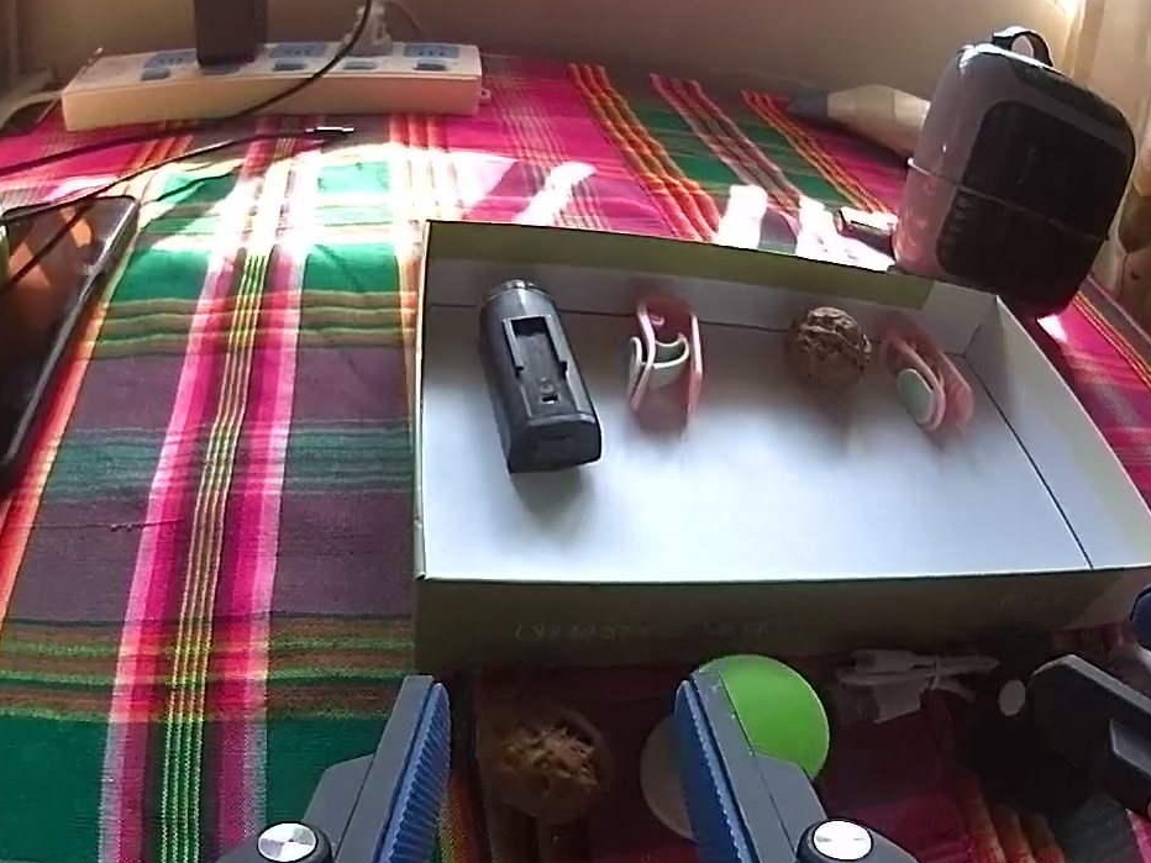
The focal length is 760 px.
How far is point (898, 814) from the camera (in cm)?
16.3
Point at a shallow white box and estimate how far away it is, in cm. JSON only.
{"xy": [747, 584], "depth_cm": 15.6}
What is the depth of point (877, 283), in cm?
27.1
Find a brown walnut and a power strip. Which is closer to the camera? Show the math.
Brown walnut: at (541, 758), depth ≈ 13.8 cm
Power strip: at (272, 83), depth ≈ 35.3 cm
Depths: 13.8 < 35.3
Answer: brown walnut
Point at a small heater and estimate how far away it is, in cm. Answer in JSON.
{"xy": [1010, 168], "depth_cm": 28.4}
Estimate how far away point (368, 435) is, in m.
0.216
